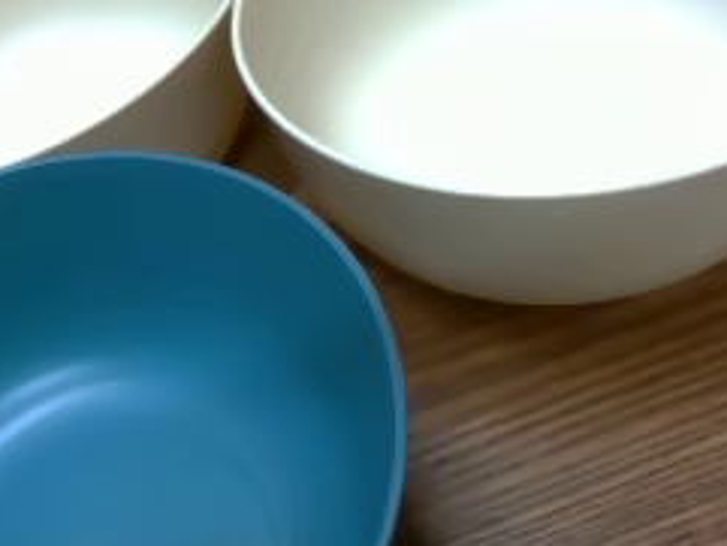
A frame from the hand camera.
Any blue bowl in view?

Yes.

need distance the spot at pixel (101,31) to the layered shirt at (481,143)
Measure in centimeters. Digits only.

Layered shirt not visible.

